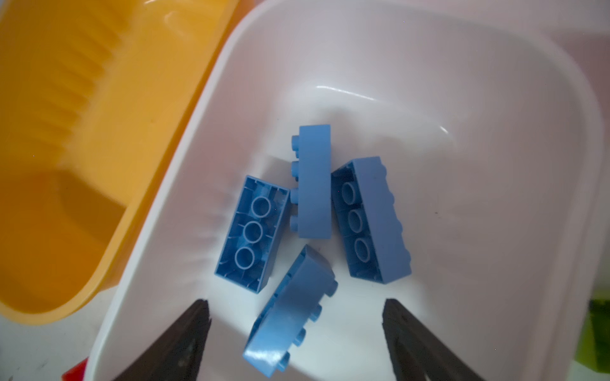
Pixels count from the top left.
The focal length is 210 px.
### which is deeper the yellow tub at x=106, y=65 or the blue brick at x=246, y=259
yellow tub

